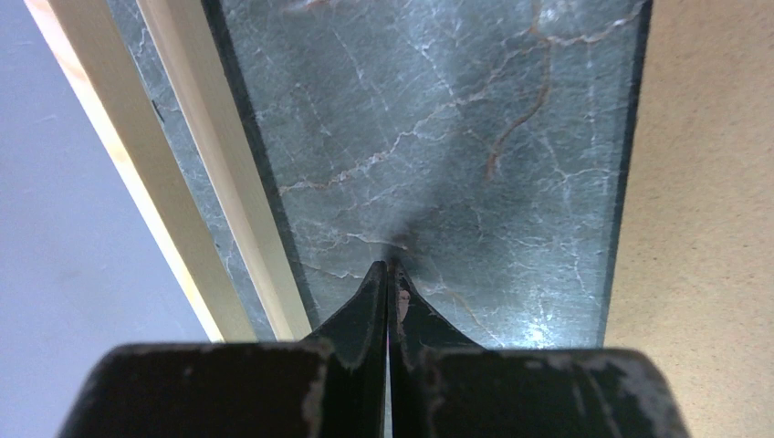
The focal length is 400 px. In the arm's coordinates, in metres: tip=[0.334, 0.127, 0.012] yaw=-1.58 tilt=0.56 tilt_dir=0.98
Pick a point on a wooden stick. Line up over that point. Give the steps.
Wooden stick: pixel (175, 18)
Going straight down, the gripper lands at: (391, 265)
Gap right in the picture ~ -0.064 m
Gap up in the picture ~ 0.083 m
Picture right, in the arm's axes = (cos(yaw), sin(yaw)) = (cos(-1.58), sin(-1.58)) = (-0.009, -1.000)
Picture up, in the arm's axes = (-sin(yaw), cos(yaw)) = (1.000, -0.009)
Move = gap right * picture right + gap up * picture up = -0.064 * (-0.009, -1.000) + 0.083 * (1.000, -0.009) = (0.084, 0.063) m
Target = tip + move = (0.334, 0.127) + (0.084, 0.063) = (0.418, 0.190) m
Length of the move = sqrt(0.084**2 + 0.063**2) = 0.105 m
Lined up already (within 0.02 m)? 0.105 >= 0.02, so no
